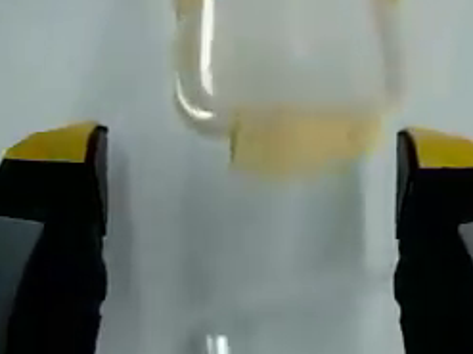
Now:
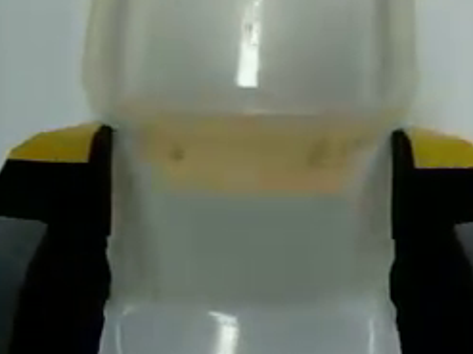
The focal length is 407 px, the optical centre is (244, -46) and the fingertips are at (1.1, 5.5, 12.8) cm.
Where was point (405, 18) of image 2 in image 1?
[398, 38]
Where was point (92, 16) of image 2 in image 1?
[171, 43]
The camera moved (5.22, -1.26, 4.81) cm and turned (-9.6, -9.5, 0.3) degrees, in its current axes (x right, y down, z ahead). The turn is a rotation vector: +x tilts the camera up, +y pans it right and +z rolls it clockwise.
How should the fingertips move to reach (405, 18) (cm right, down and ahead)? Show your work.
Same point in image 1: (398, 38)
Lens distortion: significant, but it mostly cancels in the depth
Without the rotation = (398, 38) rotated by (9.6, 9.5, -0.3) degrees = (477, -29)
Disparity in x = 477 - 405 = 72 px
Pixels from centre = 477 - 244 = 233 px
Depth = (focal length * move right - pixels from centre * move ahead) / disparity = (407 * 5.22 - 233 * 4.81) / 72 = (2124.54 - 1120.73) / 72 = 1003.81 / 72 = 13.9 cm
Right of the camera ~ 5.8 cm
Down from the camera ~ 2.3 cm
Offset = (right, down, depth) - fingertips = (5.8, 2.3, 13.9) - (1.1, 5.5, 12.8) = (4.7, -3.2, 1.1) cm
Between the fingers? no
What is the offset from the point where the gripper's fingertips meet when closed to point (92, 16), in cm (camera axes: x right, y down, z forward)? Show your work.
Same point in image 1: (171, 43)
Lens distortion: significant, but it mostly cancels in the depth
Without the rotation = (171, 43) rotated by (9.6, 9.5, -0.3) degrees = (241, -27)
Disparity in x = 241 - 92 = 149 px
Pixels from centre = 241 - 244 = -3 px
Depth = (focal length * move right - pixels from centre * move ahead) / disparity = (407 * 5.22 - (-3) * 4.81) / 149 = (2124.54 - (-14.43)) / 149 = 2138.97 / 149 = 14.4 cm
Right of the camera ~ -5.7 cm
Down from the camera ~ 2.3 cm
Offset = (right, down, depth) - fingertips = (-5.7, 2.3, 14.4) - (1.1, 5.5, 12.8) = (-6.8, -3.2, 1.6) cm
Between the fingers? no
